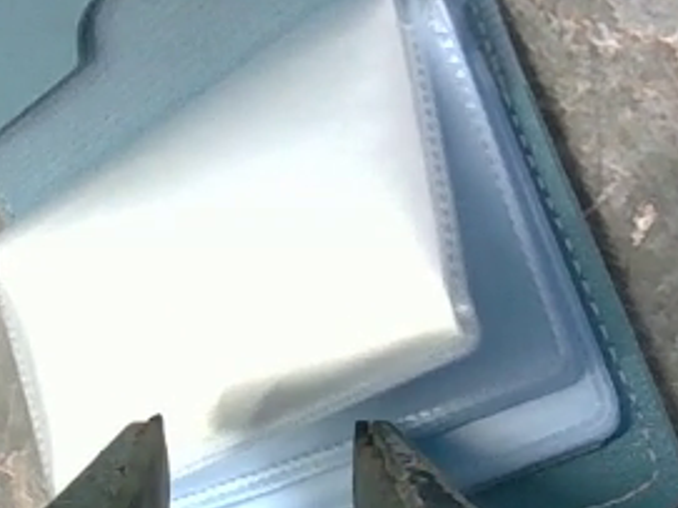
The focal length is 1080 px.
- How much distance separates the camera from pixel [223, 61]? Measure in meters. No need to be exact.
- Approximately 0.17 meters
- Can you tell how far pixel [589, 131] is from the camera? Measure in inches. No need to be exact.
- Approximately 6 inches
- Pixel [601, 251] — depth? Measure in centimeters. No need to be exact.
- Approximately 14 centimeters
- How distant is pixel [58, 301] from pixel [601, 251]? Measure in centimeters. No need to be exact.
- Approximately 9 centimeters
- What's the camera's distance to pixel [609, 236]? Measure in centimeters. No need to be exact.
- Approximately 14 centimeters
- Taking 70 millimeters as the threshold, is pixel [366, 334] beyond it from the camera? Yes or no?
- Yes
